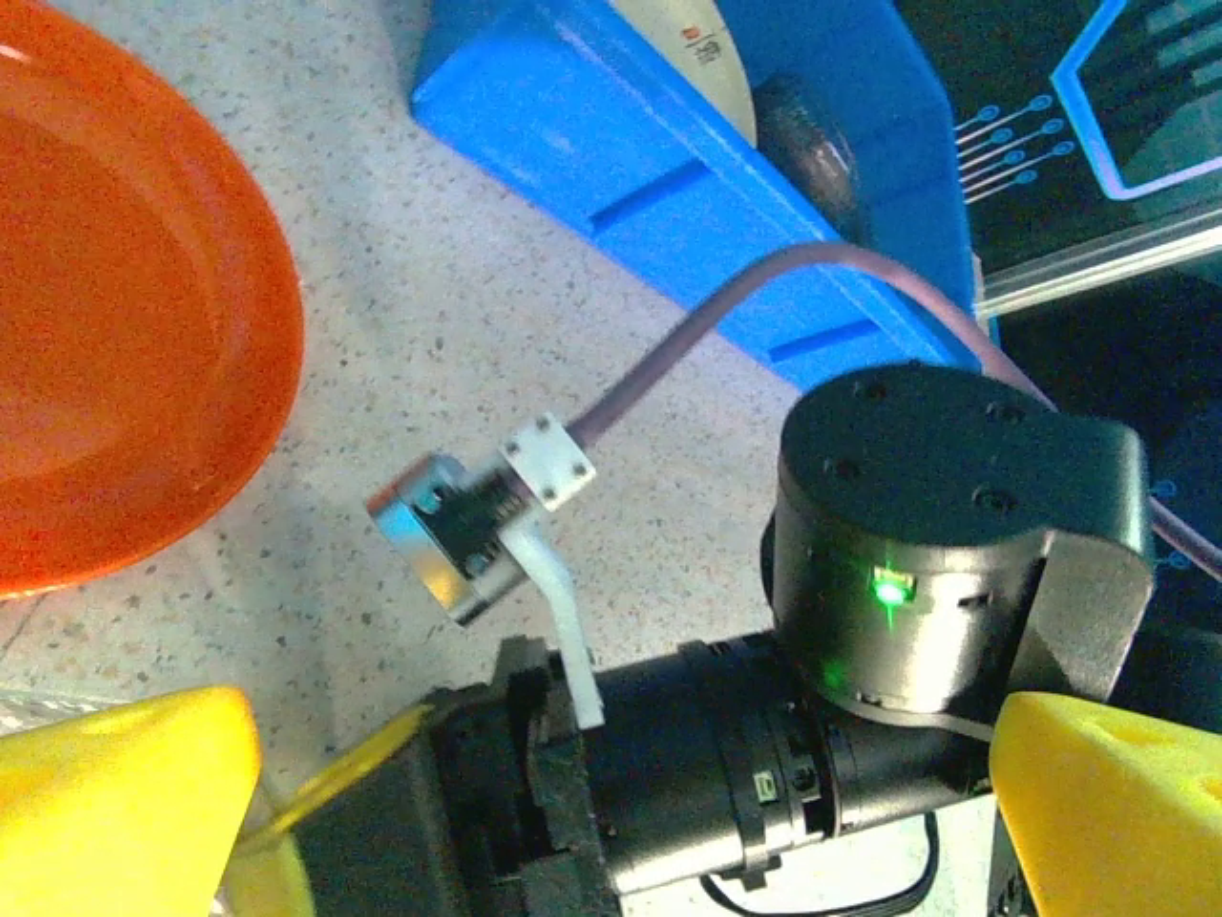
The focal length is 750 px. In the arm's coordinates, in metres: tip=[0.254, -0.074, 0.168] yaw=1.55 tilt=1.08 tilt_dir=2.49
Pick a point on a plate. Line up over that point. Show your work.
Plate: pixel (149, 304)
Spot straight below the gripper: (181, 713)
Gap right in the picture ≈ -0.030 m
Gap up in the picture ≈ 0.107 m
Picture right, in the arm's axes = (cos(yaw), sin(yaw)) = (cos(1.55), sin(1.55)) = (0.021, 1.000)
Picture up, in the arm's axes = (-sin(yaw), cos(yaw)) = (-1.000, 0.021)
Move = gap right × picture right + gap up × picture up = -0.030 × (0.021, 1.000) + 0.107 × (-1.000, 0.021) = (-0.108, -0.028) m
New position = tip + move = (0.254, -0.074) + (-0.108, -0.028) = (0.146, -0.102) m
Distance to move = √((-0.108)² + (-0.028)²) = 0.112 m
Lined up to begin with (within 0.02 m)? 0.112 ≥ 0.02, so no
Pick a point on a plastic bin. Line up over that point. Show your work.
Plastic bin: pixel (545, 90)
Spot straight below the gripper: (181, 713)
Gap right in the picture ≈ 0.062 m
Gap up in the picture ≈ 0.210 m
Picture right, in the arm's axes = (cos(yaw), sin(yaw)) = (cos(1.55), sin(1.55)) = (0.021, 1.000)
Picture up, in the arm's axes = (-sin(yaw), cos(yaw)) = (-1.000, 0.021)
Move = gap right × picture right + gap up × picture up = 0.062 × (0.021, 1.000) + 0.210 × (-1.000, 0.021) = (-0.209, 0.066) m
New position = tip + move = (0.254, -0.074) + (-0.209, 0.066) = (0.045, -0.008) m
Distance to move = √((-0.209)² + 0.066²) = 0.219 m
Lined up to begin with (within 0.02 m)? 0.219 ≥ 0.02, so no
